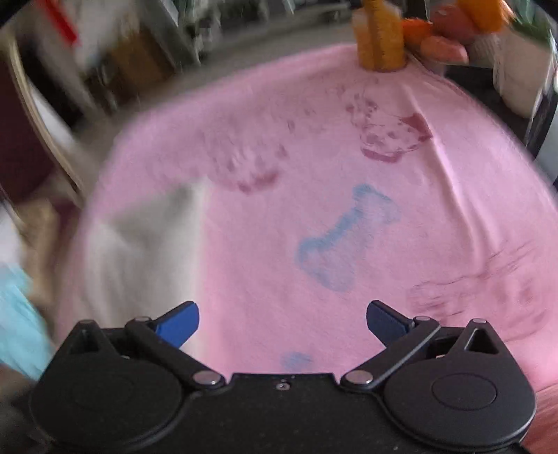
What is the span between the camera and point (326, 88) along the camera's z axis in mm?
358

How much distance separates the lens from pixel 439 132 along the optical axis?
256mm

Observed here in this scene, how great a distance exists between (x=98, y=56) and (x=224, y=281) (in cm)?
249.4

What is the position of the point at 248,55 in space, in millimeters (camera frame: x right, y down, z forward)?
(-261, -1339, 1512)

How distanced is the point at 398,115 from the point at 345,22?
2003 millimetres

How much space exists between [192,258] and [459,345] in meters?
0.224

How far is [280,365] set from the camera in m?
0.193

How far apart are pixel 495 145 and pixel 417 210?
0.161m

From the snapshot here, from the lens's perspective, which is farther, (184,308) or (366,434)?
(184,308)

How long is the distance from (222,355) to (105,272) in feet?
0.586

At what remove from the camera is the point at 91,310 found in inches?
9.19

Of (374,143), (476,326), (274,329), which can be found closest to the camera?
(476,326)

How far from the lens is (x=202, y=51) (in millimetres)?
1717

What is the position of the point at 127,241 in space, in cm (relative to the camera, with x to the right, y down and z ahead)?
(-19.5, 0.0, 28.1)

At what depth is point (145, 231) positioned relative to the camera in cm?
28.0

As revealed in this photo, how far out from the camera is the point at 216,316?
0.228m

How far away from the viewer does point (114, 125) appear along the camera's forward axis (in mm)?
1734

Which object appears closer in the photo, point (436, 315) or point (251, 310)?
point (436, 315)

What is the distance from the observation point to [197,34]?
155.9 centimetres

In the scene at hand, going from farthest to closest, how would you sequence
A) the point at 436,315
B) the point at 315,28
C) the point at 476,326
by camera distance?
the point at 315,28 > the point at 436,315 > the point at 476,326

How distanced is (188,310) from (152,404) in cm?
7.1

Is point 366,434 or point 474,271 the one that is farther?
point 474,271

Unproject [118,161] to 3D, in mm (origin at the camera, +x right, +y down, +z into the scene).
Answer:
(-362, -174, 461)
